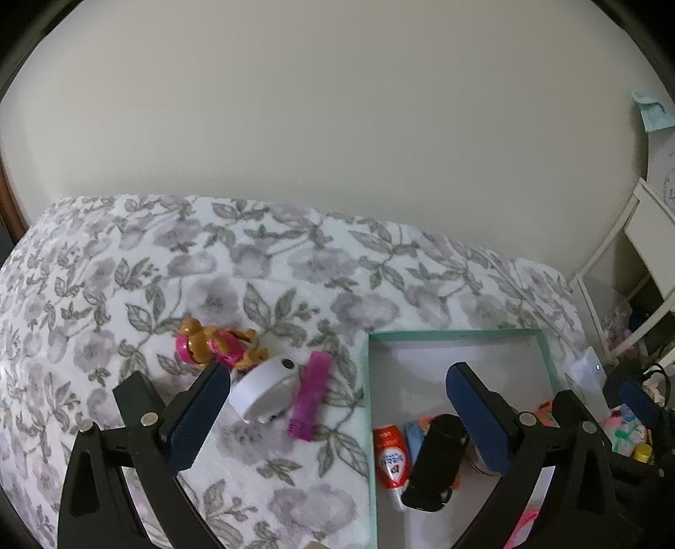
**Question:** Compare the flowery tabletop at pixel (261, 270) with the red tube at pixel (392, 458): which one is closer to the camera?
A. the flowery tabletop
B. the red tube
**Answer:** B.

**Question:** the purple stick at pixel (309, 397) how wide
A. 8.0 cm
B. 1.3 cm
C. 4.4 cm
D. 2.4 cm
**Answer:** D.

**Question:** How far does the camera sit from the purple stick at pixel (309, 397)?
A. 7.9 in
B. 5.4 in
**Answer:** A.

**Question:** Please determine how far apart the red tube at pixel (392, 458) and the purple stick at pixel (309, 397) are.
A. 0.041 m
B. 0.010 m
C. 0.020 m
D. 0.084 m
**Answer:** D.

